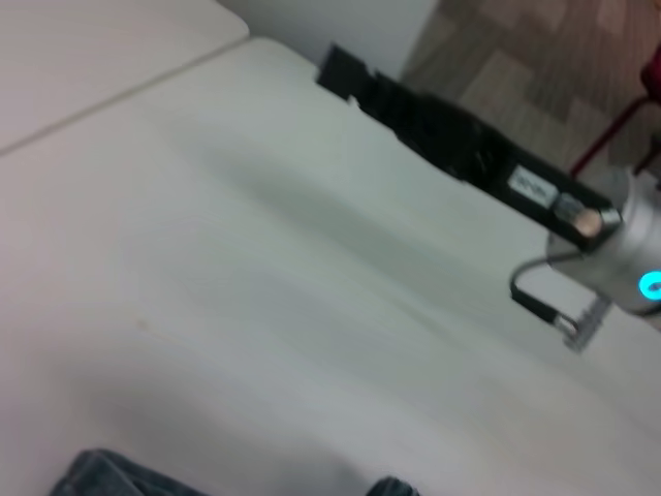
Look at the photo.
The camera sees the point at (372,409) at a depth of 0.371 m.
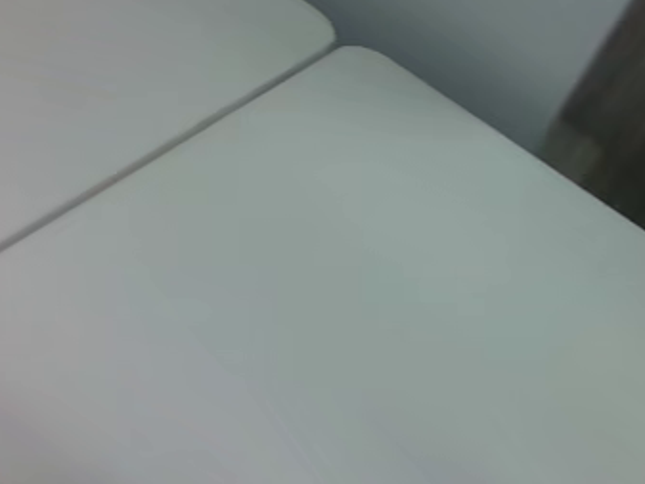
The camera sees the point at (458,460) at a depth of 0.537 m.
